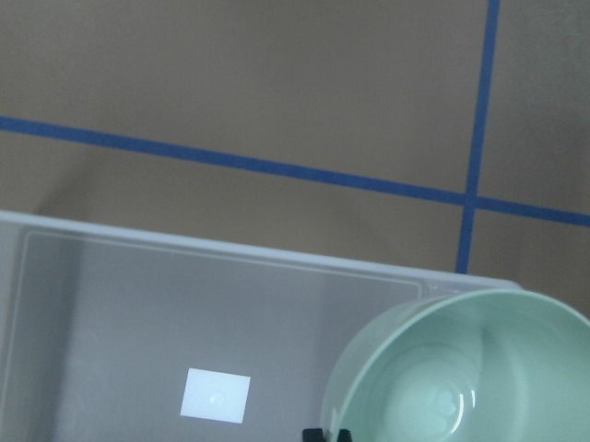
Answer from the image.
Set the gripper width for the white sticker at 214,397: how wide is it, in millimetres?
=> 46 millimetres
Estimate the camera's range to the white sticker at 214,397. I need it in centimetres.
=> 31.3 centimetres
